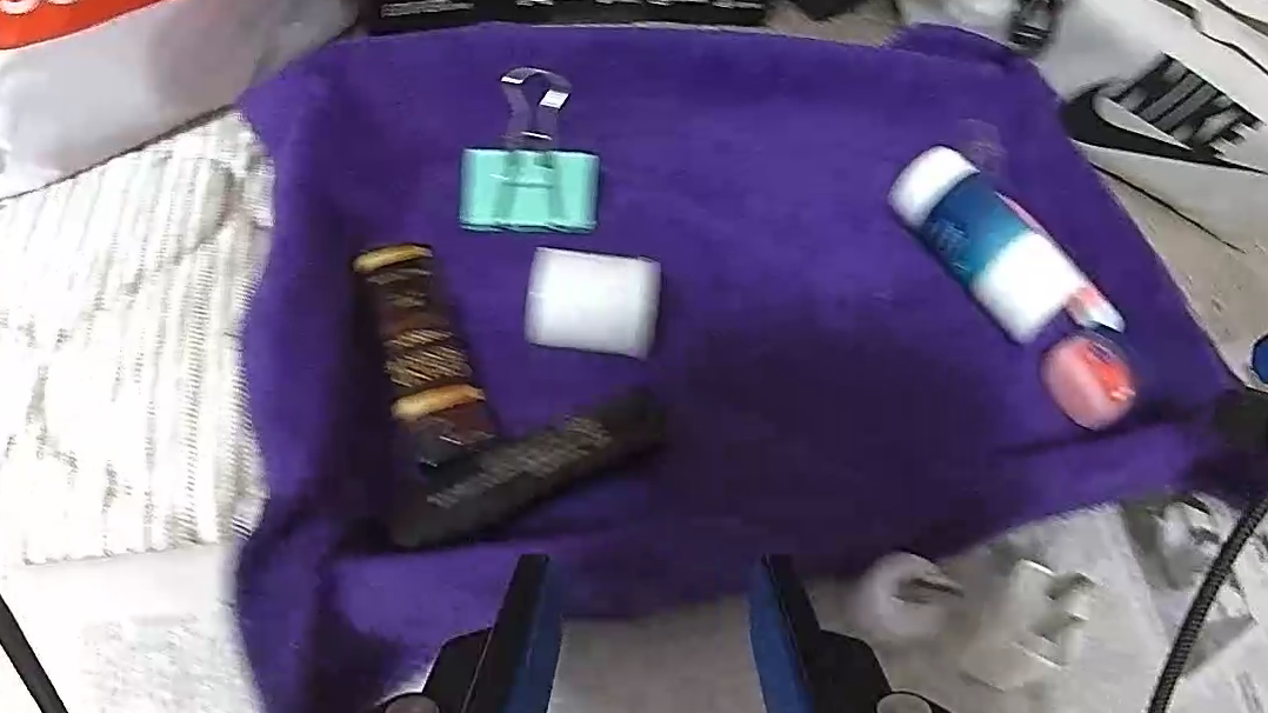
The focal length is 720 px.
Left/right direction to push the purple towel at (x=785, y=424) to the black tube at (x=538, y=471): left.
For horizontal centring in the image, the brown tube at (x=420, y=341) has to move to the right.
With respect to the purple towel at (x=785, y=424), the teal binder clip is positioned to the left in the frame.
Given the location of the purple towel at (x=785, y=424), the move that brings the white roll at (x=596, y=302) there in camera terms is 2.2 inches to the right, 1.3 inches down and 0.7 inches forward.
